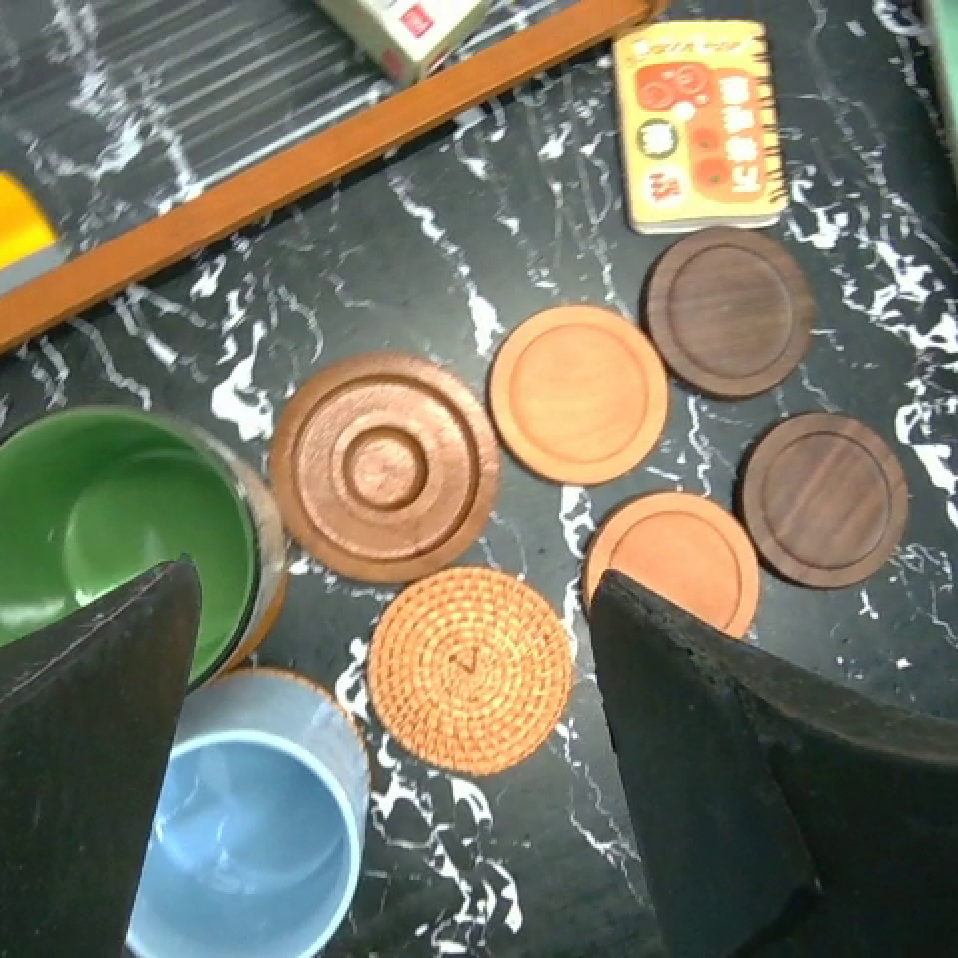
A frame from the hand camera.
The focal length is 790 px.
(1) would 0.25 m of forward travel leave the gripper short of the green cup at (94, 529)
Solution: no
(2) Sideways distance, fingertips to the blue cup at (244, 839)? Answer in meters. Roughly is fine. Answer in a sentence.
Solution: The side offset from the fingertips to the blue cup at (244, 839) works out to 0.07 m to the left.
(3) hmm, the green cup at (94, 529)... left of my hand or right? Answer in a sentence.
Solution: Relative to the end effector, the green cup at (94, 529) falls on the left.
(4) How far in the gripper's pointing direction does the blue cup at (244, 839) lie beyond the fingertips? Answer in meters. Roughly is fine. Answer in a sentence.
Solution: Looking down the gripper's axis, the fingertips are behind the blue cup at (244, 839) by 0.02 m.
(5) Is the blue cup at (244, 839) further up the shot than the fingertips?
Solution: No.
